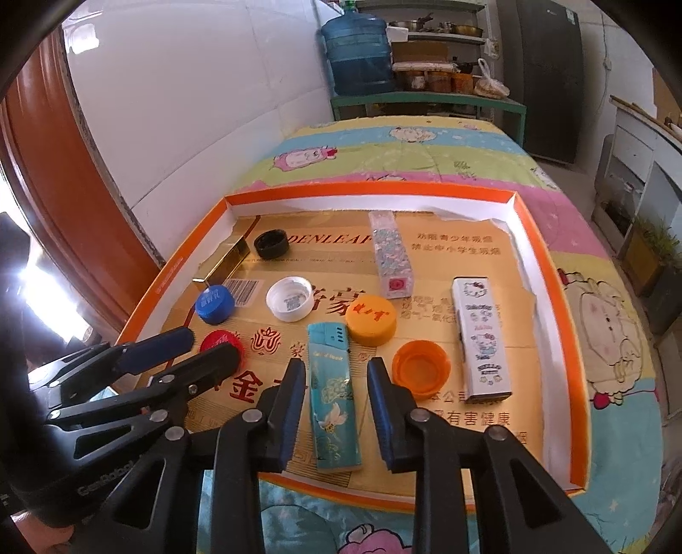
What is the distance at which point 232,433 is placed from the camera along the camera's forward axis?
6.7cm

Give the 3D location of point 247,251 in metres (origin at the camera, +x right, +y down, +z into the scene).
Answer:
(-0.085, -0.043, 0.229)

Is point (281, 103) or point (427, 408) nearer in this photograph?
point (427, 408)

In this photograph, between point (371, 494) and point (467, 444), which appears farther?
point (371, 494)

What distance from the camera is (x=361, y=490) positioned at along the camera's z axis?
0.100 meters

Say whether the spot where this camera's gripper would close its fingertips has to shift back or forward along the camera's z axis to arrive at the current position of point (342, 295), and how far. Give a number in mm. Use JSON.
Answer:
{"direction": "forward", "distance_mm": 46}

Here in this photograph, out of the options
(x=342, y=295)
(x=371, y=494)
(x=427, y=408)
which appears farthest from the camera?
(x=342, y=295)

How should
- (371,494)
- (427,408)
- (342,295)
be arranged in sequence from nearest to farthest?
(371,494)
(427,408)
(342,295)

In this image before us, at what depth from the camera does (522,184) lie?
0.248 m

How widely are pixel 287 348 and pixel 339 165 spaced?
28.4 centimetres

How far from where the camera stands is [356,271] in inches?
7.43

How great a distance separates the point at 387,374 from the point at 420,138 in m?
0.429

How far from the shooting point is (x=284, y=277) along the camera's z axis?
0.195 m

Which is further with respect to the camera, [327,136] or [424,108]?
[424,108]

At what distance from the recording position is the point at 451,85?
731 mm

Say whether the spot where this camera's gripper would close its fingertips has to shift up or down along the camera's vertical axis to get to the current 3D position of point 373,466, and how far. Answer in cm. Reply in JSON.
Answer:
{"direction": "down", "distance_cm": 4.7}

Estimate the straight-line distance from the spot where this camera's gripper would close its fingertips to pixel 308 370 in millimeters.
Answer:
25

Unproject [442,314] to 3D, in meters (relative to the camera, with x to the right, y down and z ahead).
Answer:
(0.064, 0.011, 0.154)

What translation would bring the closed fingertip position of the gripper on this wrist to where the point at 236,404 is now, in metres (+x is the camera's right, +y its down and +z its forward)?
(-0.063, 0.028, 0.011)

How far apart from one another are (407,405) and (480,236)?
169mm

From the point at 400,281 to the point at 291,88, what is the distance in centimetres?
70.9

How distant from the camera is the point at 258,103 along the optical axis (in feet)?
1.400

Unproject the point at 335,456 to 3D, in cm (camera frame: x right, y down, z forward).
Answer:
(-0.2, 7.4, 10.5)

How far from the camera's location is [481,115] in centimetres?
145.1

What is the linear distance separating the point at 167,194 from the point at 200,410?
284mm

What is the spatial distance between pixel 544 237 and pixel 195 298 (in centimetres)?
32.4

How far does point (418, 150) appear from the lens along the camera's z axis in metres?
0.338
